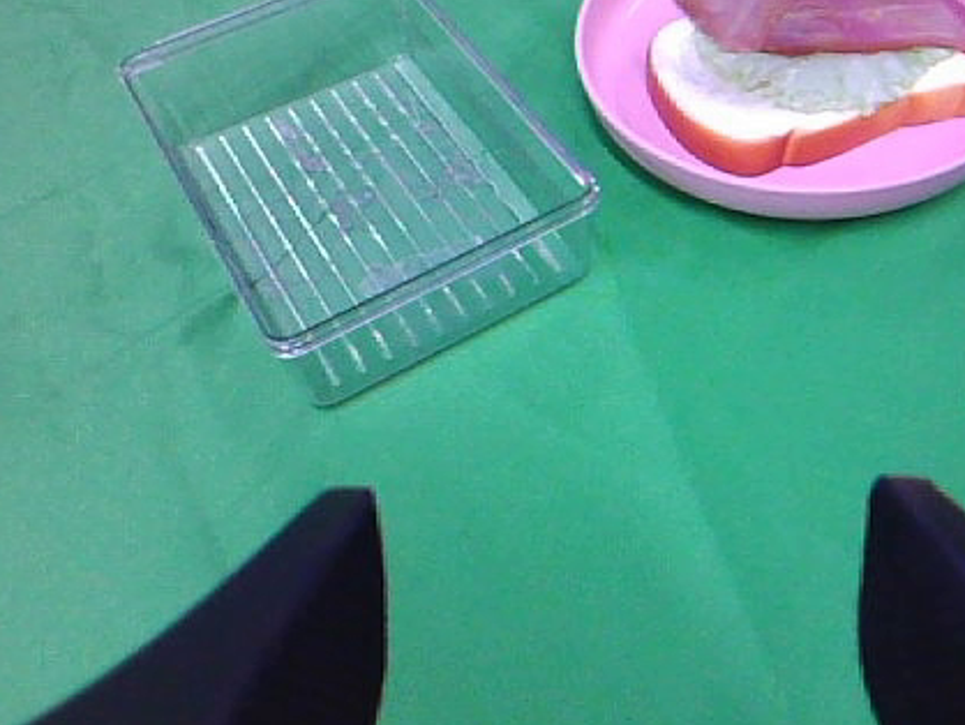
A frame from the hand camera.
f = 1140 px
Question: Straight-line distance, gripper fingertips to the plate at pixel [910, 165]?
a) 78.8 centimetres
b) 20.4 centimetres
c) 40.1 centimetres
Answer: c)

